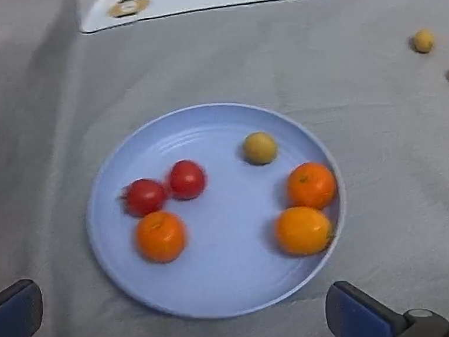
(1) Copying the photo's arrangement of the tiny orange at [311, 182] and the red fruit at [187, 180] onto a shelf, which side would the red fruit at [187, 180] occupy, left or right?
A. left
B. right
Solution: A
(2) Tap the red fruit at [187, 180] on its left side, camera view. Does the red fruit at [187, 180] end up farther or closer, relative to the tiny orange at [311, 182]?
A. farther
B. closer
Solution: B
